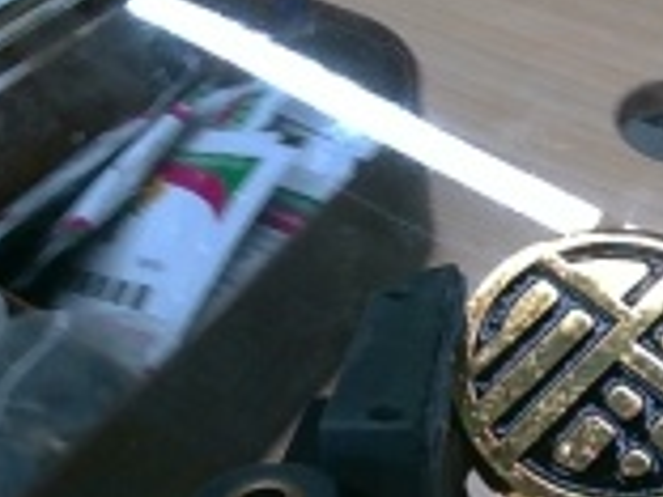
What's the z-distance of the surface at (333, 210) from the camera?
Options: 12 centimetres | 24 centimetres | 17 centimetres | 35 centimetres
24 centimetres
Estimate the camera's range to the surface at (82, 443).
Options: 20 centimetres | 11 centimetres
20 centimetres
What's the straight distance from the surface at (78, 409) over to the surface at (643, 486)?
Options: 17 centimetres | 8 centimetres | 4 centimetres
17 centimetres
